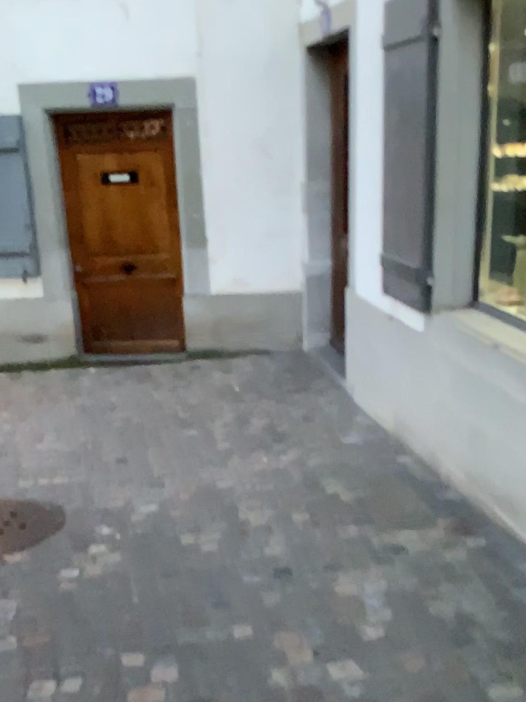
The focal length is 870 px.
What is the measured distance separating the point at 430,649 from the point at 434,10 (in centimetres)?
268

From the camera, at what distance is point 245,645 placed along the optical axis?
270cm

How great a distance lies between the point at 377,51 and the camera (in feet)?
14.7

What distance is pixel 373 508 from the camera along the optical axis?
3792 millimetres

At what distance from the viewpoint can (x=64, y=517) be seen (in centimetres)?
395

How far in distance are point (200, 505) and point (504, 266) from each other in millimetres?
1811

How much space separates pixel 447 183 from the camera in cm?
393

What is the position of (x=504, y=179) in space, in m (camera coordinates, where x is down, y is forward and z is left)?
(-0.78, 4.01, -1.10)

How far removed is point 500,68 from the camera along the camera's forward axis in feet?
12.9

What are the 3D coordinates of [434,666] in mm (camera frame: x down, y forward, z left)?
(916, 2504, -500)

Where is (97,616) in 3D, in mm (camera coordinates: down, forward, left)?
(925, 2977, 578)

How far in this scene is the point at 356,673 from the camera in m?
2.49

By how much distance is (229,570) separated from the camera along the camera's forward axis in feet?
10.7

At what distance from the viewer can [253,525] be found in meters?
3.70
